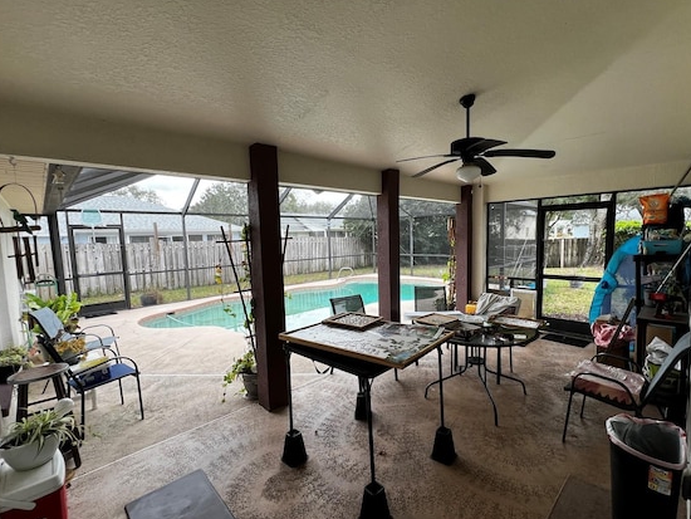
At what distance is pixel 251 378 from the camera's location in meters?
3.24

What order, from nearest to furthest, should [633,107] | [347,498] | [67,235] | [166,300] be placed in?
[347,498]
[633,107]
[67,235]
[166,300]

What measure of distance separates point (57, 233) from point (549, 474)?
7.39 m

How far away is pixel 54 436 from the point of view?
1.83 meters

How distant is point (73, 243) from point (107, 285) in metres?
1.05

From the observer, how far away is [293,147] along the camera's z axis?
3124 mm

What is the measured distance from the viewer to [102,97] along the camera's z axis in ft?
6.54

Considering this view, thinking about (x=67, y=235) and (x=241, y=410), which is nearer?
(x=241, y=410)

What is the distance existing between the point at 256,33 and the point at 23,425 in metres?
2.29

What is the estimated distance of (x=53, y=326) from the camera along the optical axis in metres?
3.21

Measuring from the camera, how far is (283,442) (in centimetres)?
254

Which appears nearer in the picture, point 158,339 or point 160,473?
point 160,473

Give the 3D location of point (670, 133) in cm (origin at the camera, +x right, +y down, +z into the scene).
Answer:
(298, -115, 285)

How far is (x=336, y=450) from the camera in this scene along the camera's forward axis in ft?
7.86

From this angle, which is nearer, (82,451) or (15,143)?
(15,143)

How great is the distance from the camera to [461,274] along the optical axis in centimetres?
554

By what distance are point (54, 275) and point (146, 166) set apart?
4984mm

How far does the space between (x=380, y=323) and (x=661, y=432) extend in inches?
65.1

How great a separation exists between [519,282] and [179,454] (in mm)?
5045

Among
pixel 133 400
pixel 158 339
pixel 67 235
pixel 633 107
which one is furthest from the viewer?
pixel 67 235

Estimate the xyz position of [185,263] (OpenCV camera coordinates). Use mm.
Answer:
(-3733, 94, 8005)

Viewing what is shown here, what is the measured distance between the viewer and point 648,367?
7.48 ft

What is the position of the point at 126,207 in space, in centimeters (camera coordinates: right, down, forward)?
(-497, -117, 786)
